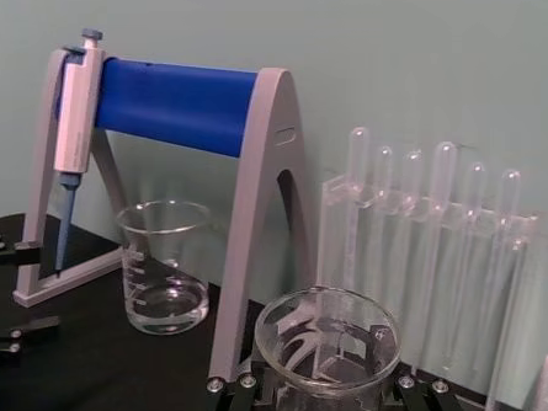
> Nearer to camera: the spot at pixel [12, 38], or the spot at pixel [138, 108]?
spot at pixel [138, 108]
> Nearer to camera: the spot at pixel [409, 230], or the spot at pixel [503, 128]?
spot at pixel [503, 128]
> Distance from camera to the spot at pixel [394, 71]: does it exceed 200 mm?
yep
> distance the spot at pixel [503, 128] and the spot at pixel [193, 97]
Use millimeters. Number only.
251
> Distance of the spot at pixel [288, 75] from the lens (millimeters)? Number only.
372
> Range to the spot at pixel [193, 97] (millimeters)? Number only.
415
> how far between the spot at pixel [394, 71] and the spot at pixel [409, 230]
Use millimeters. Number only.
138
